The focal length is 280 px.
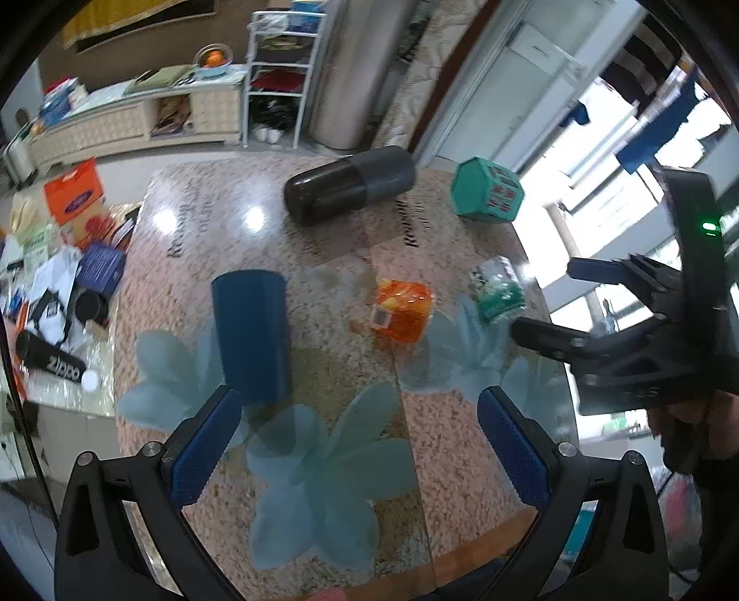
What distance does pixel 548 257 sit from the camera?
180.7 centimetres

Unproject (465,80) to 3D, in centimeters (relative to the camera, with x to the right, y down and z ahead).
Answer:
(50.1, -110.9, 98.8)

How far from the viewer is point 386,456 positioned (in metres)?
0.270

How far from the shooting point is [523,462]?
70 millimetres

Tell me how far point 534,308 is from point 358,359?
12.80 inches

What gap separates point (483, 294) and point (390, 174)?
0.201 m

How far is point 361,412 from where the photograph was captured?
0.928 feet

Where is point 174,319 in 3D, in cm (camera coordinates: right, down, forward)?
(-20.7, 1.3, 26.1)

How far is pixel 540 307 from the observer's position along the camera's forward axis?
42.8cm

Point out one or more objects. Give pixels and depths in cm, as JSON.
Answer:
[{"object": "large black cylinder", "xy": [349, 185], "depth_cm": 31.6}, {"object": "teal box", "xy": [487, 190], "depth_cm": 37.2}, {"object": "orange packet", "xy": [402, 312], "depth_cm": 27.5}, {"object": "granite table", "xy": [324, 259], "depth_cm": 34.0}, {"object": "green-white bottle", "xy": [499, 291], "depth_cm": 33.4}, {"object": "dark blue cup", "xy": [252, 335], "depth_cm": 22.3}]

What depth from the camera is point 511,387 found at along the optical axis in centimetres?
34.8

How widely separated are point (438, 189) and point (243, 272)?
37.8 cm

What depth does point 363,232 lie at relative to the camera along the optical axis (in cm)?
37.2

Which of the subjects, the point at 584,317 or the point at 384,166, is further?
the point at 584,317

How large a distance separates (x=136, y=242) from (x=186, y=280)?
0.107m

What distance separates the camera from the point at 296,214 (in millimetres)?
317

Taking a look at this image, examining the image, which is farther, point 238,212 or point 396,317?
point 238,212

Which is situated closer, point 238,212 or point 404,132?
point 238,212
